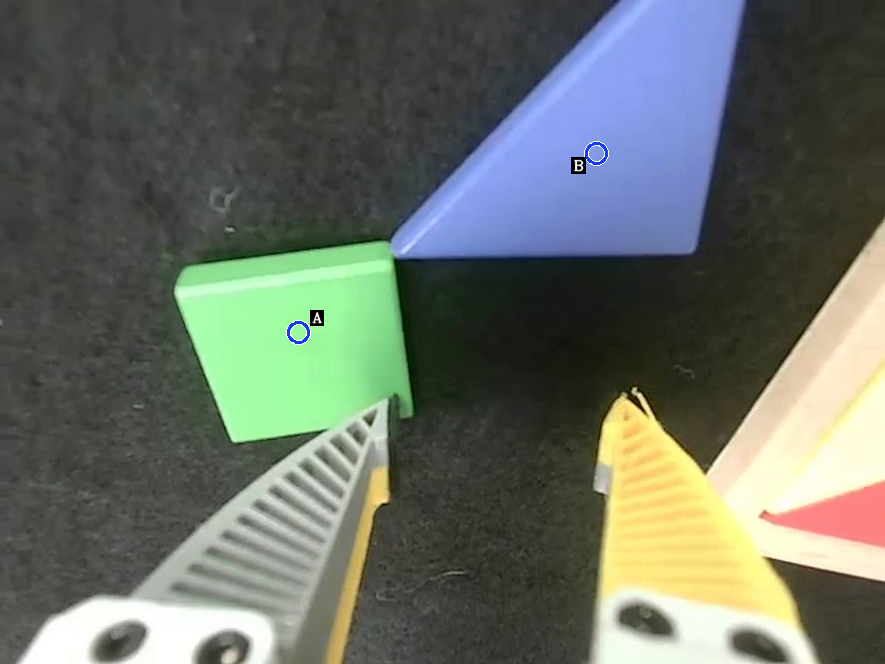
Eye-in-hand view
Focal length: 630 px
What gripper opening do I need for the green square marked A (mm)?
36 millimetres
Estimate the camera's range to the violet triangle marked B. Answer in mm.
91 millimetres
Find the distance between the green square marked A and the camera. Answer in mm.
108 millimetres
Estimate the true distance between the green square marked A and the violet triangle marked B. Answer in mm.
56 millimetres
